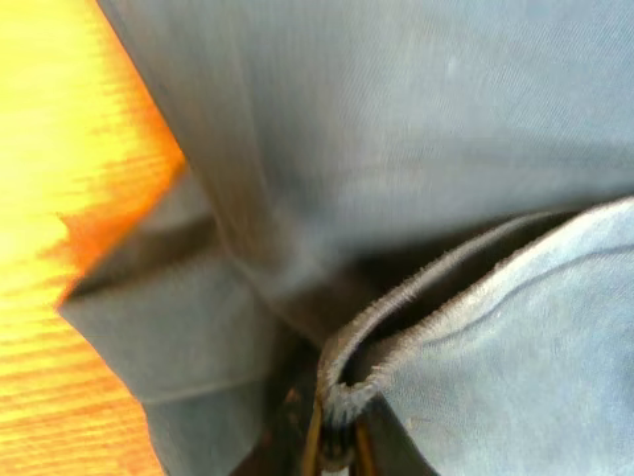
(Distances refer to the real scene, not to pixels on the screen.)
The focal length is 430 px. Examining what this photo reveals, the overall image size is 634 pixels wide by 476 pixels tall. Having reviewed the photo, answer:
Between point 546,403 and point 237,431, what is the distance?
140 mm

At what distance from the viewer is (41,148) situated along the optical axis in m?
0.173

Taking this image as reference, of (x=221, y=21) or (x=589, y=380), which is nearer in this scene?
(x=221, y=21)

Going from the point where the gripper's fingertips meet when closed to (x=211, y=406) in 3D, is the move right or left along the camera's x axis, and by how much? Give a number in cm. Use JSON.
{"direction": "left", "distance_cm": 4.7}

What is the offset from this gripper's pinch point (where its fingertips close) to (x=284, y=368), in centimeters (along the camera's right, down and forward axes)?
(-1.7, 2.0, 8.3)

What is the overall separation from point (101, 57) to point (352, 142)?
0.333 feet

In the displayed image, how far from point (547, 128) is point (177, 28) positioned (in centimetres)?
15.2

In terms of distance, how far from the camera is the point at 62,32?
0.544ft

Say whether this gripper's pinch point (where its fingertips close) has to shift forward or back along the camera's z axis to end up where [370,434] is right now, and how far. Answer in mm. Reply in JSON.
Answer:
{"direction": "back", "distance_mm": 30}

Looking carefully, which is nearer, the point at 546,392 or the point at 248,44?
the point at 248,44

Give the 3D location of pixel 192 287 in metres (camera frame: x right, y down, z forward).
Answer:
(-0.048, 0.019, 0.168)

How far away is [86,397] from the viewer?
19.1 centimetres

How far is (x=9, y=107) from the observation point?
170 millimetres

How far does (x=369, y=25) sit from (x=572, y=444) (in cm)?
21.0

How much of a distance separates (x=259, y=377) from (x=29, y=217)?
4.43 inches

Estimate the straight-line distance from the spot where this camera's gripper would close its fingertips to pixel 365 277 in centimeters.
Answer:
8.9

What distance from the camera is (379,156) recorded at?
0.171m

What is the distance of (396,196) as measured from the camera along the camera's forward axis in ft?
0.574

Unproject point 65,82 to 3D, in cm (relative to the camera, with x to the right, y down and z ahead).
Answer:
(-9.6, -6.0, 16.9)

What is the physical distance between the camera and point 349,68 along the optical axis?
0.164 metres

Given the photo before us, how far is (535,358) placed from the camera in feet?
0.617

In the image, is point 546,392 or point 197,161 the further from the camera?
point 546,392

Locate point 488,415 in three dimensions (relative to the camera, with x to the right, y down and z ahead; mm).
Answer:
(77, 80, 188)

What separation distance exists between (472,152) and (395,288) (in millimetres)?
65

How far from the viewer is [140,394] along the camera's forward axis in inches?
6.82
